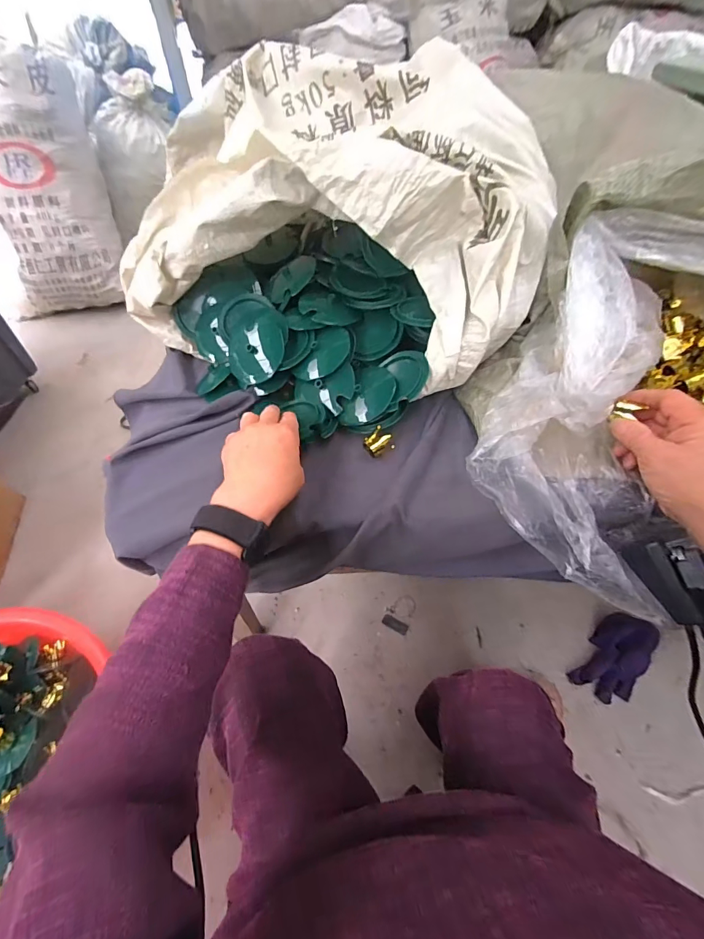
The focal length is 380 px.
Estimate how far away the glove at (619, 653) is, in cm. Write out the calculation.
Endpoints: (648, 621), (600, 702)
True span ≈ 17.2 cm
Span in pixels = √((648 − 600)² + (702 − 621)²) = 94 px
Distance = focal length × true span / span in pixels = 380 × 17.2 / 94 = 69.5 cm
